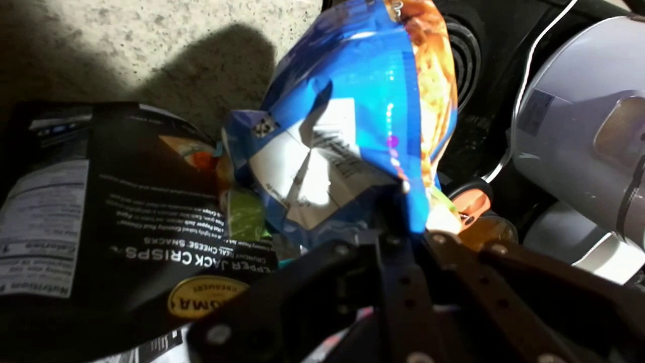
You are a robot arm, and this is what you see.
<question>Estimate the distance between the camera and the black snack pouch at (126,212). (Unit: cm)</question>
<answer>Approx. 25.6 cm.</answer>
<question>How far away does the countertop at (201,29) sit from the point where this was shot? (Unit: cm)</question>
<answer>Approx. 37.1 cm.</answer>
<question>Where along the depth axis is the surface at (399,87), counting from the camera? (Unit: cm)</question>
<answer>Approx. 13.6 cm.</answer>
<question>How far does the surface at (9,80) lie from the point of view of this shot? (Unit: cm)</question>
<answer>Approx. 32.8 cm.</answer>
<question>If you measured straight from the surface at (615,254) to the black snack pouch at (126,212) with a ruler, what would you get? (Unit: cm)</question>
<answer>Approx. 88.4 cm.</answer>
<question>I want to know how far the surface at (403,279) is from the camera. (Unit: cm)</question>
<answer>Approx. 9.8 cm.</answer>
